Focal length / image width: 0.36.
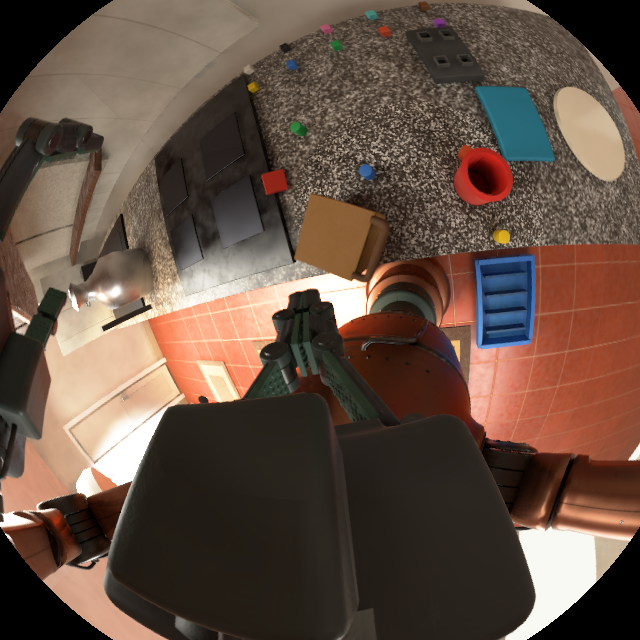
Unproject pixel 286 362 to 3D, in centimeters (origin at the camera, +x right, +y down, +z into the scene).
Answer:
(-1.7, 2.1, 11.2)

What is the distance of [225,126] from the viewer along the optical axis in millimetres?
494

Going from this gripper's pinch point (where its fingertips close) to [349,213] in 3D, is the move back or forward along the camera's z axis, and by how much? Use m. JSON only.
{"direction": "forward", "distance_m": 0.206}

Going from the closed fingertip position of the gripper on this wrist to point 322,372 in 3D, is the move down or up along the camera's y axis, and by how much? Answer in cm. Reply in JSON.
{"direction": "down", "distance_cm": 3.2}

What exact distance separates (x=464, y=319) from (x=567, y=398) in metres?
1.389

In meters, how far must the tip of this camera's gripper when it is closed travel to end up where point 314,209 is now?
0.306

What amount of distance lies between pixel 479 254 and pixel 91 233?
10.495 feet

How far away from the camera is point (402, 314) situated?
1.721 ft

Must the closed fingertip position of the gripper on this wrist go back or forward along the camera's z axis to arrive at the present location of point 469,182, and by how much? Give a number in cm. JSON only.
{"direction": "forward", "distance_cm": 10.8}

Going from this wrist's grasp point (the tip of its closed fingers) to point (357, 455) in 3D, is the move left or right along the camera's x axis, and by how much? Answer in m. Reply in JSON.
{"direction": "right", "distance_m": 0.018}

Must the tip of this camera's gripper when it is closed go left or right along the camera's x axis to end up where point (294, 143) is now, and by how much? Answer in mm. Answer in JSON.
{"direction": "left", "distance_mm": 57}

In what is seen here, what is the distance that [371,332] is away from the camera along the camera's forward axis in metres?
0.425

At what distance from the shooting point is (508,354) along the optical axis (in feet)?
4.088

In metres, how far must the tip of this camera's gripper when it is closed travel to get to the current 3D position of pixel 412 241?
0.415

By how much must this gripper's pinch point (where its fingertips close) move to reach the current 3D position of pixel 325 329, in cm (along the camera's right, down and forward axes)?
(1.3, 1.0, -4.3)

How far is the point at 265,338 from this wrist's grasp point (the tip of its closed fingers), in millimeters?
2014

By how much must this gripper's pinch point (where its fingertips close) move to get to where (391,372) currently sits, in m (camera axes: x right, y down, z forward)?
(0.108, 0.077, 0.127)

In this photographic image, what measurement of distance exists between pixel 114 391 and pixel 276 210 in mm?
3931

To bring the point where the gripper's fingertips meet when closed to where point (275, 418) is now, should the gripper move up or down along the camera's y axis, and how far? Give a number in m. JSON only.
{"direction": "down", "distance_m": 0.018}

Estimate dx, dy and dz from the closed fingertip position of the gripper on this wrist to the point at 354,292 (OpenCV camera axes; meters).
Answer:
(0.251, -0.187, 1.412)
